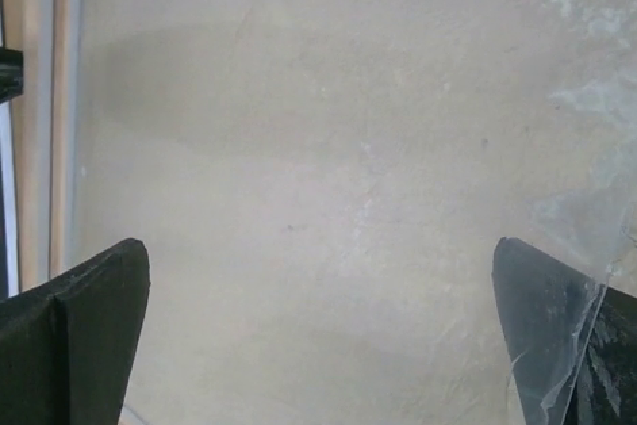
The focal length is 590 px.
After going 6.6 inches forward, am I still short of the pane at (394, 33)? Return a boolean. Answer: false
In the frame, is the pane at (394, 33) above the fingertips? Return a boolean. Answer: True.
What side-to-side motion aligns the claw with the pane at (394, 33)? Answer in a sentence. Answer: The lateral offset of the pane at (394, 33) from the gripper fingertips is 1 inch to the right.
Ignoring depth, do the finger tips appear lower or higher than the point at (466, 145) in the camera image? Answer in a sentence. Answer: The finger tips are lower in the camera image.
